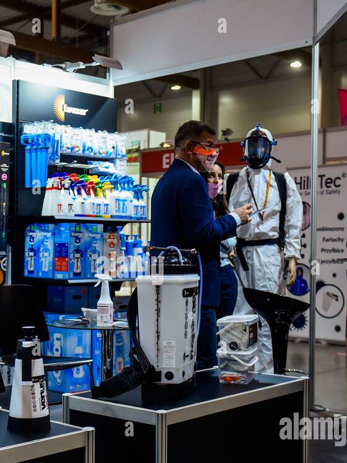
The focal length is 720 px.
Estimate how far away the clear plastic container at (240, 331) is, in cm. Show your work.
Endpoints: (217, 332), (258, 332)
Actual size: about 17.7 cm
Size in the image = 258 - 217 = 41 px
Distance from the camera = focal length * actual size / size in the image = 720 * 17.7 / 41 = 310.8 cm
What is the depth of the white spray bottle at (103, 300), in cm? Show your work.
Endpoints: (104, 273), (104, 326)
Actual size: about 32.0 cm
Size in the image = 326 - 273 = 53 px
Distance from the camera = focal length * actual size / size in the image = 720 * 32.0 / 53 = 434.7 cm
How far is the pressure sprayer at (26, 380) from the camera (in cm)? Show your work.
Endpoints: (29, 327), (28, 434)
Actual size: about 29.0 cm
Size in the image = sqrt((29 - 28)^2 + (434 - 327)^2) = 107 px
Distance from the camera = focal length * actual size / size in the image = 720 * 29.0 / 107 = 195.1 cm
